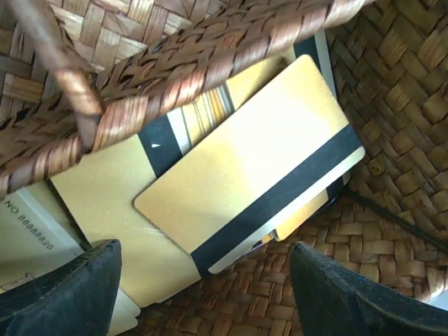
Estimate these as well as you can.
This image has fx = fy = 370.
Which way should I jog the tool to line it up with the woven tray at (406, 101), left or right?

Right

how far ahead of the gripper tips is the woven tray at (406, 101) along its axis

25 millimeters

